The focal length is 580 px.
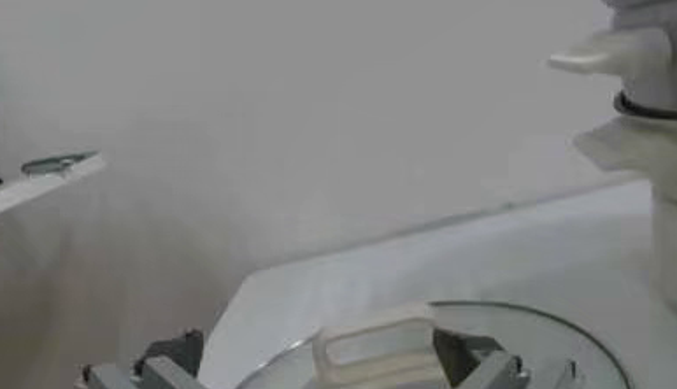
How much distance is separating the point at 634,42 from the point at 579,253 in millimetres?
269

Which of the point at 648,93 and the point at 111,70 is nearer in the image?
the point at 648,93

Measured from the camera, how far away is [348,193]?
29.12 inches

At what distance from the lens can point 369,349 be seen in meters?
0.48

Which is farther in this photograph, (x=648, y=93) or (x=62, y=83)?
(x=62, y=83)

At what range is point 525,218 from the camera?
2.217 feet

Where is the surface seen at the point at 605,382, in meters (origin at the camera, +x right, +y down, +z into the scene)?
(0.163, 0.116, 0.364)

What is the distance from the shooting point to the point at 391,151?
720 millimetres

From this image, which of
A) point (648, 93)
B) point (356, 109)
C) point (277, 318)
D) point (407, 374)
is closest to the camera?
point (648, 93)

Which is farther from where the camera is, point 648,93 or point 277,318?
point 277,318

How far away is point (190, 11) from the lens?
700 millimetres

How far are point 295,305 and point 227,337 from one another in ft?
0.26

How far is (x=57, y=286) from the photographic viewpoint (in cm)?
81.8

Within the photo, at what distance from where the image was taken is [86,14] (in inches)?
28.06

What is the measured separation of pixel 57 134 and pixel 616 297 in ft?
2.26

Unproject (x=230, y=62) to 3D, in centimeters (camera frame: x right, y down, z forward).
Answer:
(-13.6, -16.4, 71.1)

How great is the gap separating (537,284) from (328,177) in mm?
308

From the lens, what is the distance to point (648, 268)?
0.49 metres

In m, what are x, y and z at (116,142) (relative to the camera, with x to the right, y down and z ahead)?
(-0.299, -0.069, 0.753)

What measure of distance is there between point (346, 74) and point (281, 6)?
0.368 feet

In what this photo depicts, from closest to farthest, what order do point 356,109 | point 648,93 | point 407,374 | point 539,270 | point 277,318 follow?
point 648,93
point 407,374
point 539,270
point 277,318
point 356,109

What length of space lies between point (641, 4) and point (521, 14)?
1.138ft

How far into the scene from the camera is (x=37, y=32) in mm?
724
